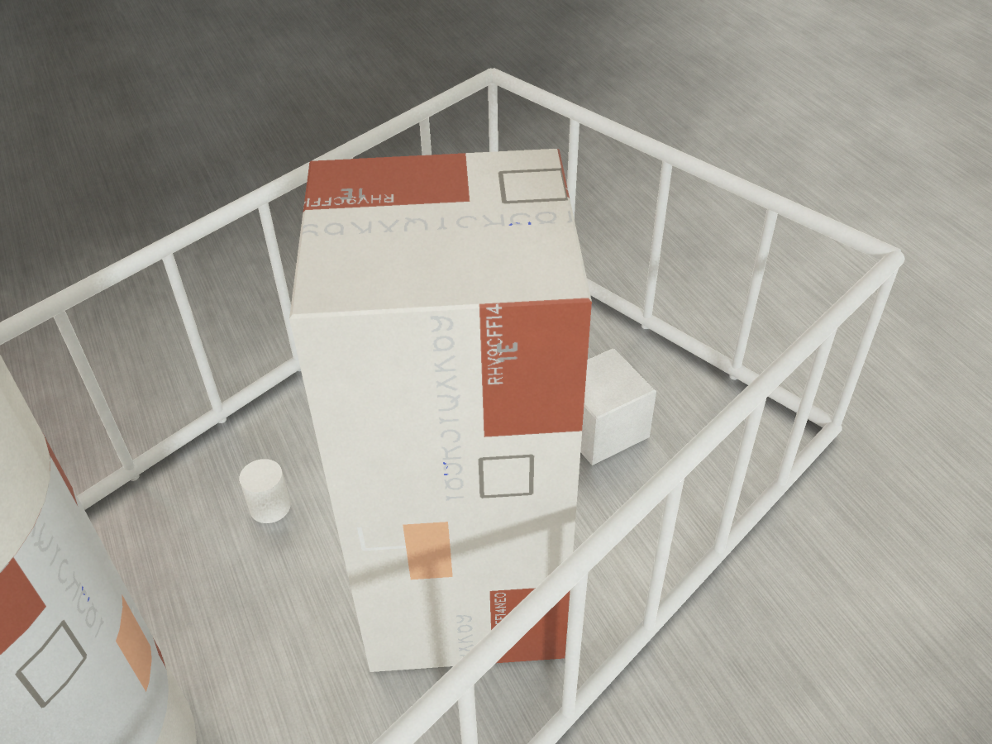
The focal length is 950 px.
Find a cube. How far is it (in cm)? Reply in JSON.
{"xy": [614, 407], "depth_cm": 41.9}
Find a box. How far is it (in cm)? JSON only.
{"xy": [445, 390], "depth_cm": 25.8}
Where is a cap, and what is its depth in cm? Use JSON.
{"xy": [264, 490], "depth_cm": 40.2}
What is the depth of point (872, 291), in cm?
36.0
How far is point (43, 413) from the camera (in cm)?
46.7
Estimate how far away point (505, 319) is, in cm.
24.1
